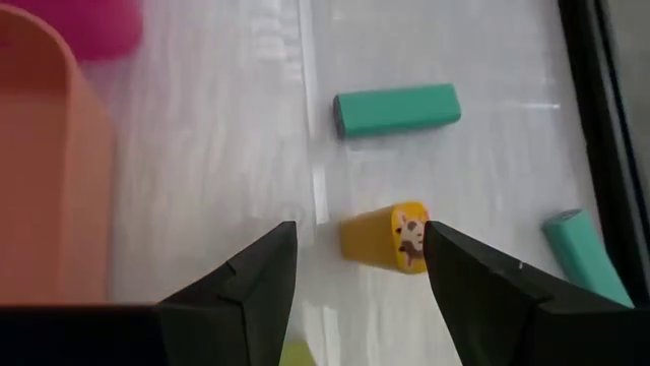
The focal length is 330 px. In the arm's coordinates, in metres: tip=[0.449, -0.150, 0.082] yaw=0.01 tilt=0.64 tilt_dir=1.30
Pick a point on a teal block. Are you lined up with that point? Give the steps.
Teal block: pixel (397, 108)
Going straight down, the gripper lands at: (313, 251)
Error right in the image ~ 0.045 m
Error up in the image ~ 0.084 m
Image right, in the arm's axes = (cos(yaw), sin(yaw)) = (cos(0.01), sin(0.01)) = (1.000, 0.010)
Image up, in the arm's axes = (-sin(yaw), cos(yaw)) = (-0.010, 1.000)
Move = error right * image right + error up * image up = 0.045 * (1.000, 0.010) + 0.084 * (-0.010, 1.000) = (0.044, 0.084) m
Goal = tip + move = (0.449, -0.150) + (0.044, 0.084) = (0.493, -0.066) m
Distance to move = sqrt(0.044**2 + 0.084**2) = 0.095 m
Lined up (within 0.02 m)? 0.095 >= 0.02, so no
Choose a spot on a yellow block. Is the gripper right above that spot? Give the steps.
Yellow block: pixel (386, 236)
Going straight down, the gripper lands at: (313, 251)
Error right in the image ~ 0.017 m
Error up in the image ~ 0.003 m
Image right, in the arm's axes = (cos(yaw), sin(yaw)) = (cos(0.01), sin(0.01)) = (1.000, 0.010)
Image up, in the arm's axes = (-sin(yaw), cos(yaw)) = (-0.010, 1.000)
Move = error right * image right + error up * image up = 0.017 * (1.000, 0.010) + 0.003 * (-0.010, 1.000) = (0.017, 0.003) m
Goal = tip + move = (0.449, -0.150) + (0.017, 0.003) = (0.466, -0.147) m
Distance to move = sqrt(0.017**2 + 0.003**2) = 0.017 m
Lined up (within 0.02 m)? 0.017 < 0.02, so yes
